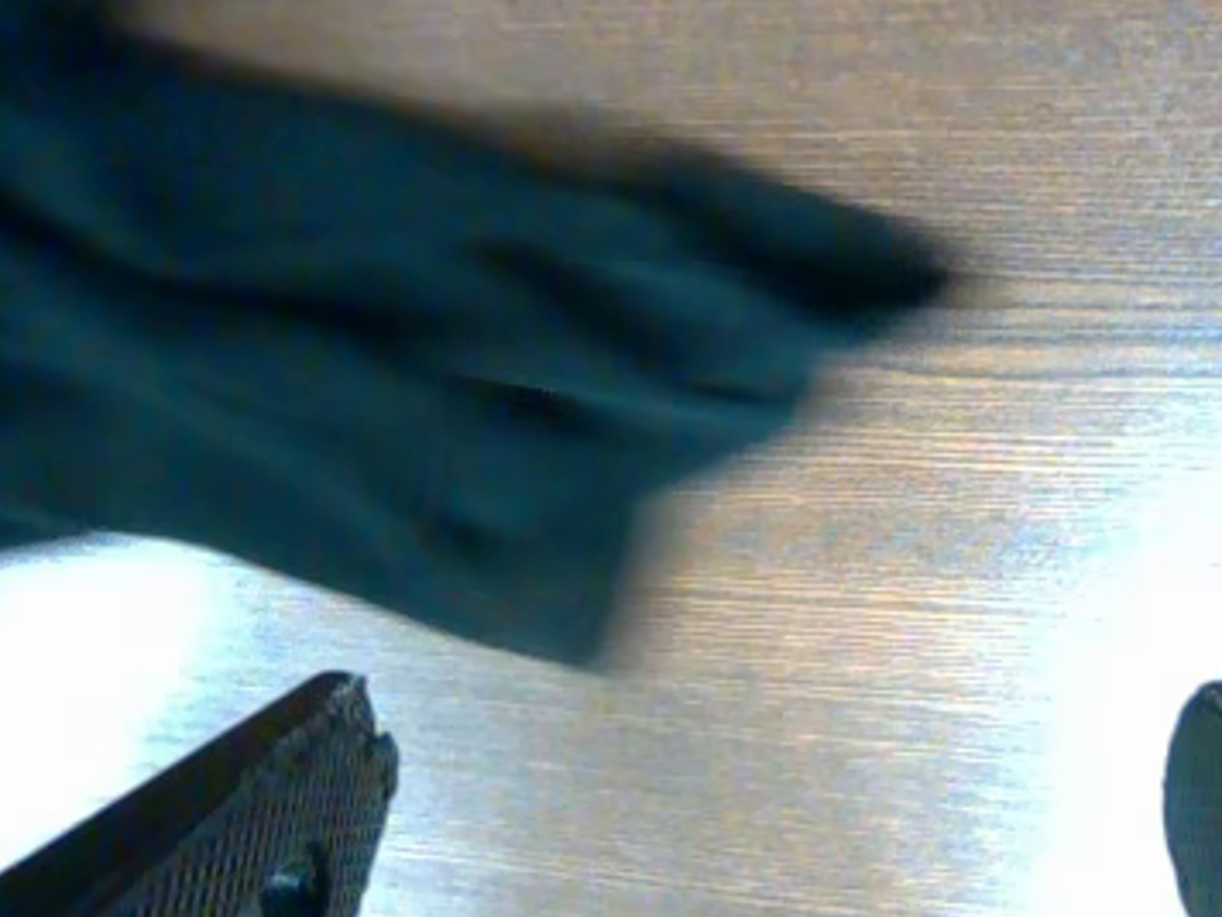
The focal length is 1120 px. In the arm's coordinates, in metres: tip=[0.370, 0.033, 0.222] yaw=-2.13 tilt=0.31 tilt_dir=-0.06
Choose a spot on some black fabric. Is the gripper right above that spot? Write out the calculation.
Black fabric: at (114, 290)
Spot straight below the gripper: (898, 326)
Offset right in the picture: about -0.245 m
Offset up in the picture: about 0.005 m
Picture right, in the arm's axes = (cos(yaw), sin(yaw)) = (cos(-2.13), sin(-2.13)) = (-0.531, -0.848)
Picture up, in the arm's axes = (-sin(yaw), cos(yaw)) = (0.848, -0.531)
Move = offset right * picture right + offset up * picture up = -0.245 * (-0.531, -0.848) + 0.005 * (0.848, -0.531) = (0.134, 0.205) m
Goal = tip + move = (0.370, 0.033) + (0.134, 0.205) = (0.504, 0.238) m
Length of the move = sqrt(0.134^2 + 0.205^2) = 0.245 m
Lined up (within 0.02 m)? 0.245 >= 0.02, so no
